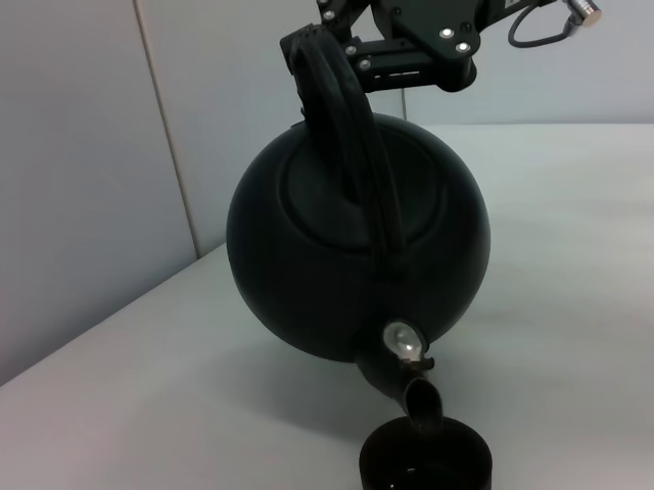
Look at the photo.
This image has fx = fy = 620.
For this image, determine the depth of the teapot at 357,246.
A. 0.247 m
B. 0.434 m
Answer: A
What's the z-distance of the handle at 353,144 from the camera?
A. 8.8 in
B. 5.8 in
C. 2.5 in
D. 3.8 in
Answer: A
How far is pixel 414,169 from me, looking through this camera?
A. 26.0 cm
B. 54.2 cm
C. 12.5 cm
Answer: A
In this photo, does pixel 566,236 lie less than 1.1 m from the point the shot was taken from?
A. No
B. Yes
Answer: B
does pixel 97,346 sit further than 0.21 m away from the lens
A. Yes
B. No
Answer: A
